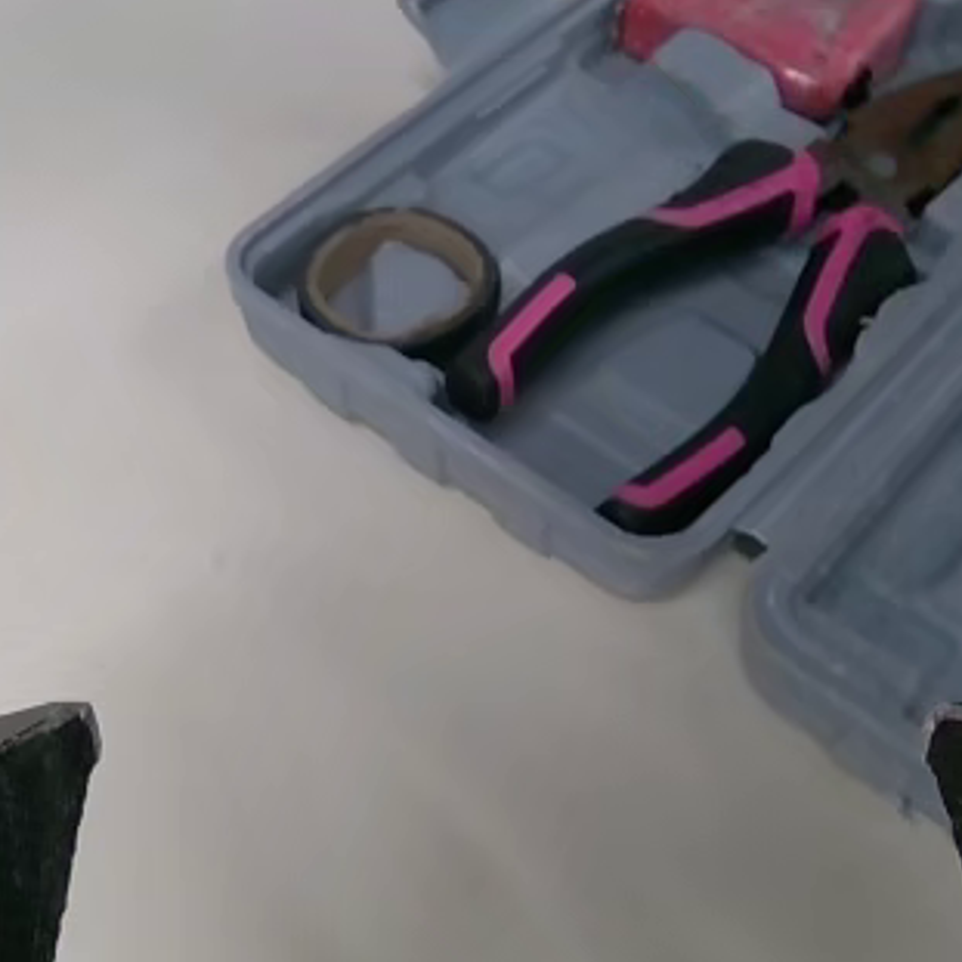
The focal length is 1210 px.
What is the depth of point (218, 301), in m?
0.273
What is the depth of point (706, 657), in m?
0.221
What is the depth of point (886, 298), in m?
0.251
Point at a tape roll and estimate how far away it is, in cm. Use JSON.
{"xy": [344, 258], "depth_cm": 26.3}
